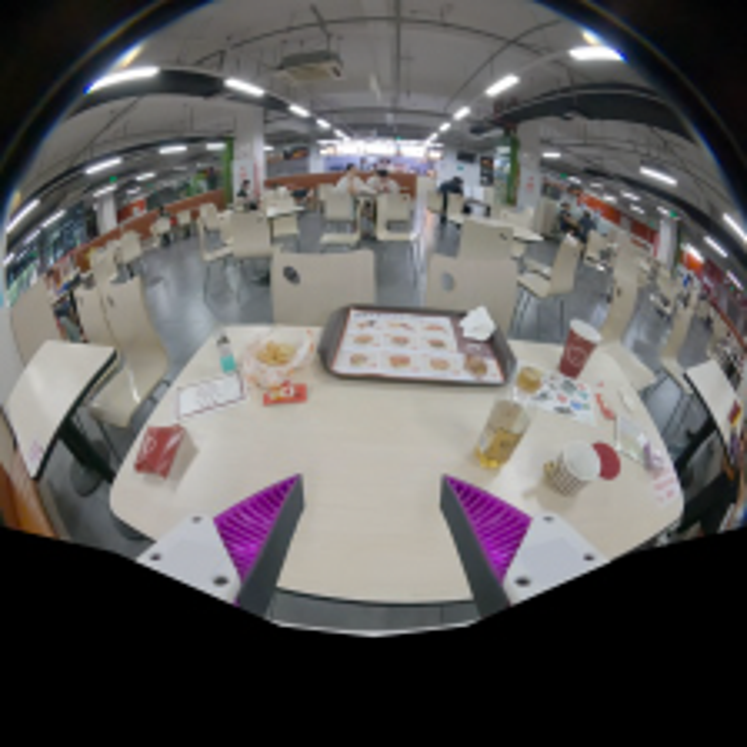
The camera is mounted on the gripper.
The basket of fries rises 4.6 centimetres from the work surface.
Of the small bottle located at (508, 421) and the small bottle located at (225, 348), the small bottle located at (225, 348) is less tall.
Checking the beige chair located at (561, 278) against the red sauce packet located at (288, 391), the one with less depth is the red sauce packet.
